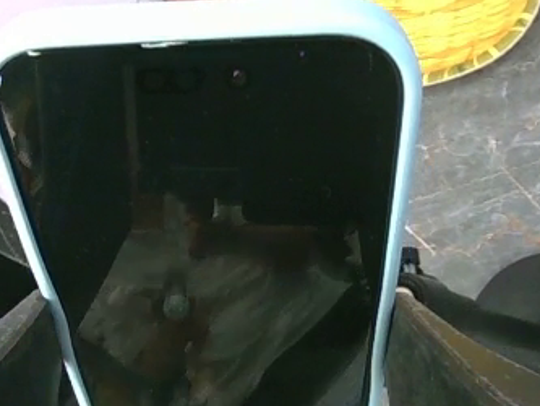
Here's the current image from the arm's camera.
- Which of the spot at <304, 241> or the spot at <372, 392> is the shorter distance from the camera?
- The spot at <304, 241>
- Assess if the spot at <252, 18> is at a larger distance from the camera than the spot at <513, 351>. Answer yes or no.
- No
- What's the camera's distance to the spot at <274, 127>?
- Roughly 4 inches
- Estimate, in the real 3D scene, the distance from the spot at <513, 351> to the spot at <107, 260>.
- Roughly 12 inches
- Estimate depth: the spot at <62, 109>.
- Roughly 4 inches
- How far would I have to move to get from the spot at <274, 127> to the spot at <372, 392> in a straight line?
- Roughly 3 inches
- From the viewpoint of this shot, is the spot at <107, 260> under 10 inches away? Answer yes or no.
- Yes
- Straight-line distance, the spot at <252, 18> to the spot at <304, 241>?
- Roughly 2 inches
